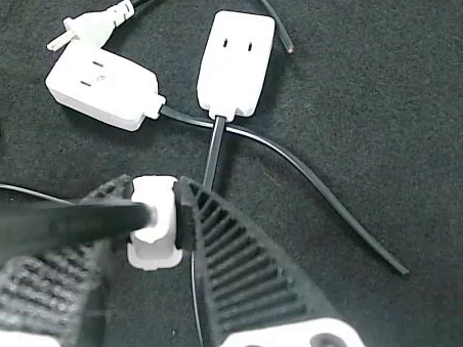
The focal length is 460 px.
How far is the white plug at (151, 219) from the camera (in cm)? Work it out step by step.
True span ~ 2.6 cm
Opposite edges: (148, 177), (156, 269)
Span in pixels = sqrt((156 - 148)**2 + (269 - 177)**2) = 92 px
Depth = focal length * true span / span in pixels = 460 * 2.6 / 92 = 13.0 cm
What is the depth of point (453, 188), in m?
0.197
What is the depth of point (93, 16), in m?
0.242
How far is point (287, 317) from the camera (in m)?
0.084
